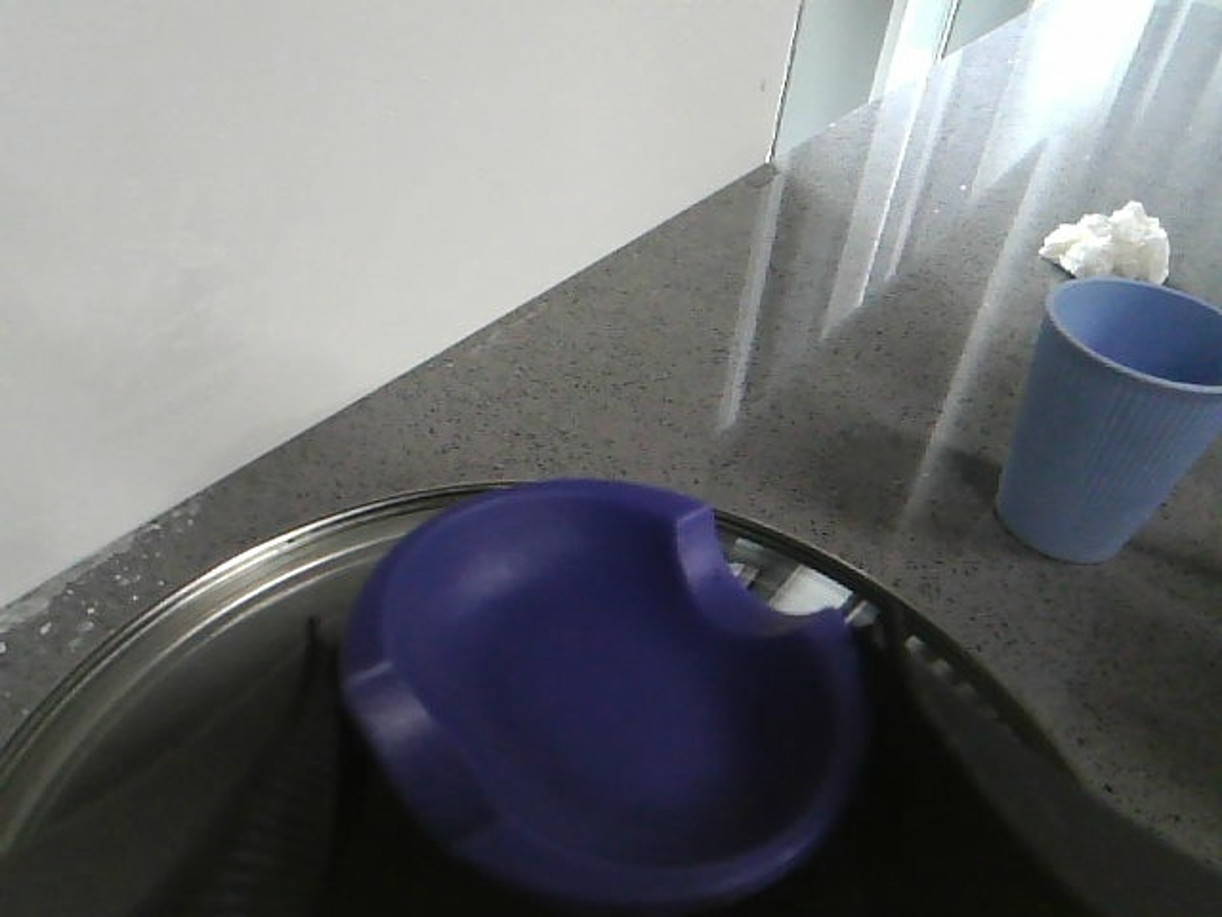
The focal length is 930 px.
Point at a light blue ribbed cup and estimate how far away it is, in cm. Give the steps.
Location: (1121, 400)
Edge pixels: (1083, 563), (1155, 285)
Span in the image = √((1155 - 1083)² + (563 - 285)²) = 287 px
True span ≈ 11.8 cm
Distance = focal length · true span / span in the image = 930 · 11.8 / 287 = 38.2 cm
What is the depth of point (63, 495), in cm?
35.6
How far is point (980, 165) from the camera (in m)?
0.731
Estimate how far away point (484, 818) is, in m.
0.087
